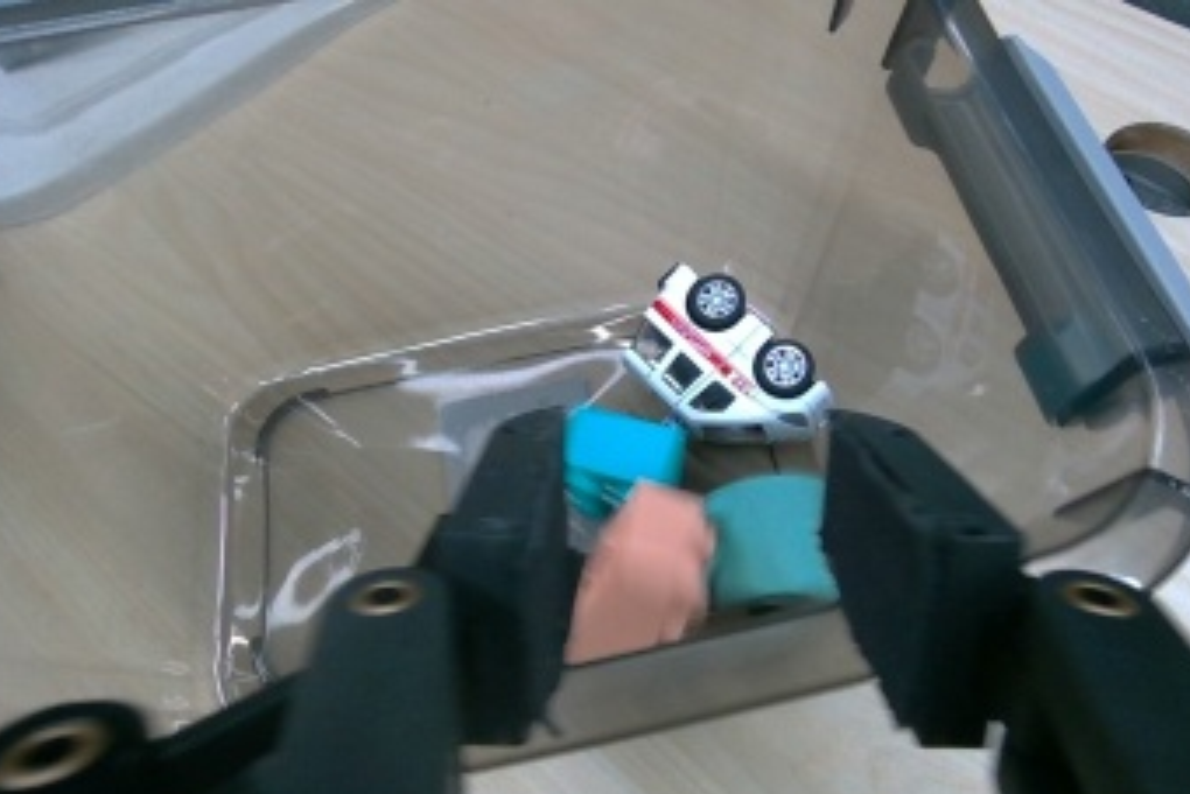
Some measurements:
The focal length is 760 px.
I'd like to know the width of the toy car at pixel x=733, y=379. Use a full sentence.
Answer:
The toy car at pixel x=733, y=379 is roughly 37 mm across.
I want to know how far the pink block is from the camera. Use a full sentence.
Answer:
The pink block appears at a camera distance of 188 mm.
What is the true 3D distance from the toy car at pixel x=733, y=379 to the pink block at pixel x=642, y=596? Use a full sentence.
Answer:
Taking depth into account, the toy car at pixel x=733, y=379 and the pink block at pixel x=642, y=596 are 68 mm apart.
